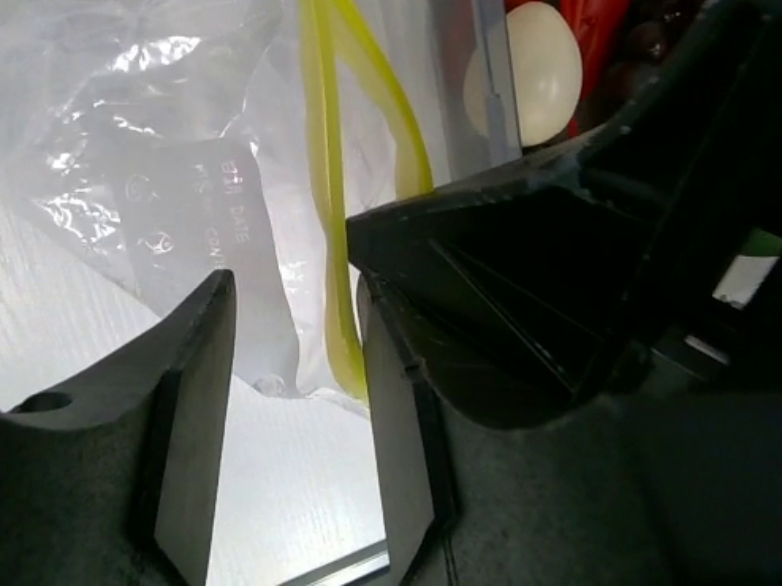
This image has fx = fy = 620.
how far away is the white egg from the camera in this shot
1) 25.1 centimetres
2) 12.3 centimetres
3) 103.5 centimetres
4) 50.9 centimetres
1
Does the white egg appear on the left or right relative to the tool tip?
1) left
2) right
2
